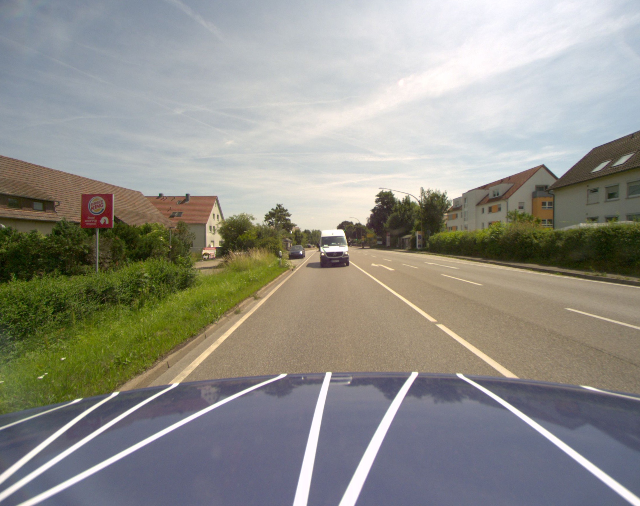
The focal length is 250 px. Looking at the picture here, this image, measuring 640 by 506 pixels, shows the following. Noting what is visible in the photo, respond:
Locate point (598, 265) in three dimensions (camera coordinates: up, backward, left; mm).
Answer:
(-501, -9948, -11362)

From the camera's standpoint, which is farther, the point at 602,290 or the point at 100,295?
the point at 602,290

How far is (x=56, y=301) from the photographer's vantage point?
573 centimetres

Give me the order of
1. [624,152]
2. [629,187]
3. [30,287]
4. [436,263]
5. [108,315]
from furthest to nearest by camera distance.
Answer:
[624,152]
[629,187]
[436,263]
[108,315]
[30,287]

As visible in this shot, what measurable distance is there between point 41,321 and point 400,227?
49.2 meters

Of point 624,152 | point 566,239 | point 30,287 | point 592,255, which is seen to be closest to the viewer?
point 30,287

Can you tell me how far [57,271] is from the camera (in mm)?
16103

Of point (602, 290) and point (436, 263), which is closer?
point (602, 290)

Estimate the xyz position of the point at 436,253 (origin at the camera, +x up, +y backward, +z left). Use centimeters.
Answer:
(-2, -3055, -1433)

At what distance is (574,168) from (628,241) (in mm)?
29048

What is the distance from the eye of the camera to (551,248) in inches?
480

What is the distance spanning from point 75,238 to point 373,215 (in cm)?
5627

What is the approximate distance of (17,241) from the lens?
15.8 meters

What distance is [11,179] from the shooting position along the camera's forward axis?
22.9m

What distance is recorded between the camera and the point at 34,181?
24.7 metres

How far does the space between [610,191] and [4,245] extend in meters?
45.9

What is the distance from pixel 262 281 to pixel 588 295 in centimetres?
1035

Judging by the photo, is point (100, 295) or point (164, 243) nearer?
point (100, 295)

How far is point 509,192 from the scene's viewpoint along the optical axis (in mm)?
40756

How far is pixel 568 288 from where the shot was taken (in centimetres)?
781

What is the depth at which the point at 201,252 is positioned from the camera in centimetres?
4055

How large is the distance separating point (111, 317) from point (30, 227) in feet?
80.1

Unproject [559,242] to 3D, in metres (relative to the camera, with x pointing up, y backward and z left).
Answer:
(0.54, -12.21, -11.96)
